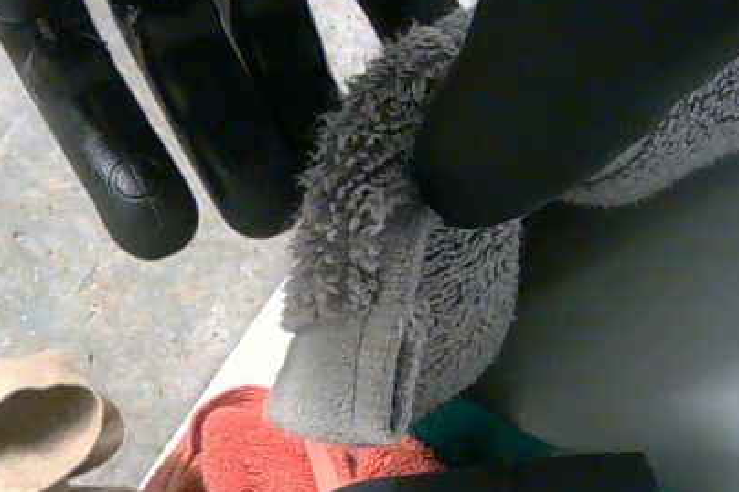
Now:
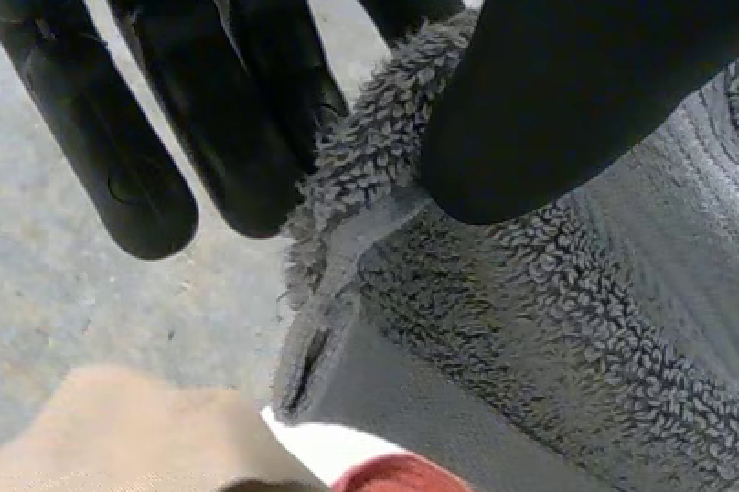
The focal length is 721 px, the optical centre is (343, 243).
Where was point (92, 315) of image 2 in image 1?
[11, 354]
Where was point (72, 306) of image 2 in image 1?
out of view
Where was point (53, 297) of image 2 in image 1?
out of view
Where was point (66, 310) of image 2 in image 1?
out of view
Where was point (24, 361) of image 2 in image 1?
out of view
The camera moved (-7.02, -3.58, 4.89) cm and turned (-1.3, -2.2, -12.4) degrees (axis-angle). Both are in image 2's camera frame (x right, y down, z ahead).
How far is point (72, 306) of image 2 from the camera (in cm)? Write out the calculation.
In image 1: out of view, so can't triangulate
Depth by eye: about 55.2 cm
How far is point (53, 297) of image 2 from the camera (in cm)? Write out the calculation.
In image 1: out of view, so can't triangulate
Depth by eye: about 54.7 cm
